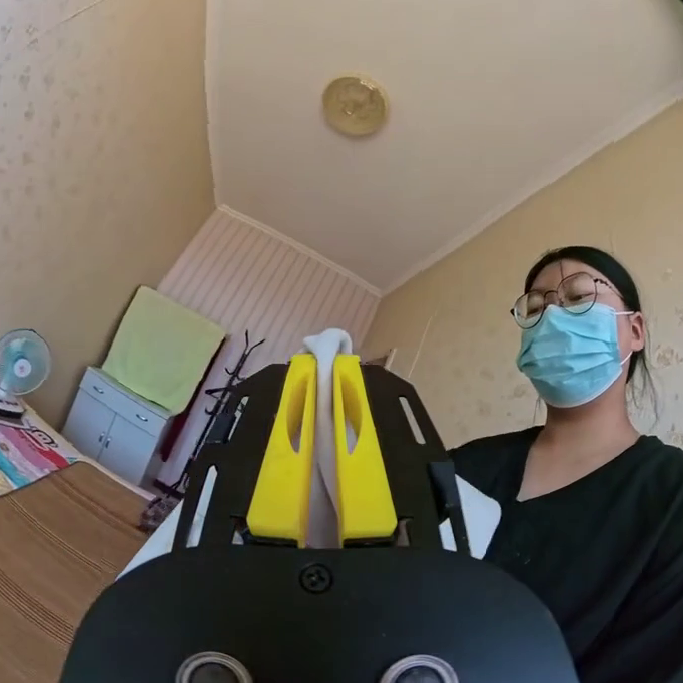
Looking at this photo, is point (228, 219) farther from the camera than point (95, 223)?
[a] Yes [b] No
[a]
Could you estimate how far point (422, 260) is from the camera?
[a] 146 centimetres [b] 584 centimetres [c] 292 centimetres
[c]
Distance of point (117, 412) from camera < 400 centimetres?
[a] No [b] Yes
[b]
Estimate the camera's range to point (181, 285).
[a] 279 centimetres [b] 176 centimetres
[a]
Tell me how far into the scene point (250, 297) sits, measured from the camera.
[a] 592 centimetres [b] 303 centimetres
[b]
